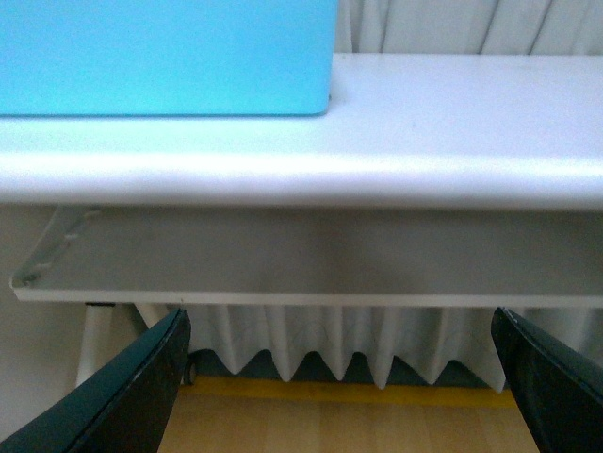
Q1. Along the viewing direction, how far away is the spot at column 268, row 169?
A1. 19.2 cm.

Q2. If I drew a straight line from the spot at column 305, row 94 to the spot at column 147, row 417, how long would it be?
A2. 21.7 cm.

Q3. how much further is the spot at column 305, row 94 than the spot at column 147, row 417 from the cam
A3. 17.0 cm.

Q4. Camera-to-spot at column 337, row 368 range?
A4. 86.3 cm.

Q5. Tell me how far into the scene the spot at column 138, row 165 sits, measured from the camera.
A5. 19.3 cm.

